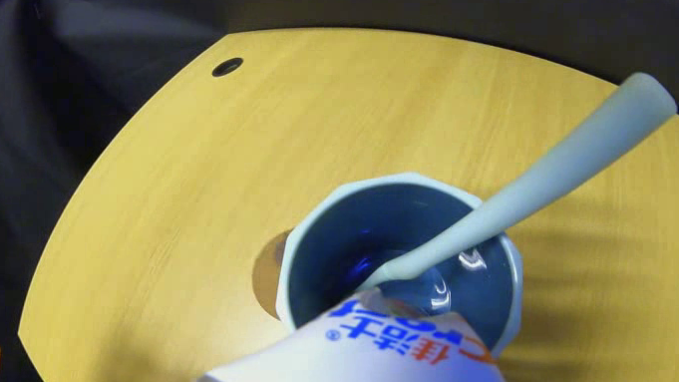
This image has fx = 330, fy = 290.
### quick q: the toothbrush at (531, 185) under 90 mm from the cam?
yes

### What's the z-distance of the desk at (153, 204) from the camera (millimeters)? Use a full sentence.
The z-distance from the camera to the desk at (153, 204) is 296 mm.

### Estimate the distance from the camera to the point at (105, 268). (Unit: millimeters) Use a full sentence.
Measured from the camera, the point at (105, 268) is 266 mm away.

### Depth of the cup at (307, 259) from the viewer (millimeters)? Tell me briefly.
The cup at (307, 259) sits 116 mm from the camera.

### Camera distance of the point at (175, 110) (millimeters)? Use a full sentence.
The camera is separated from the point at (175, 110) by 395 mm.

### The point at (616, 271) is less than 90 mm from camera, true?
no

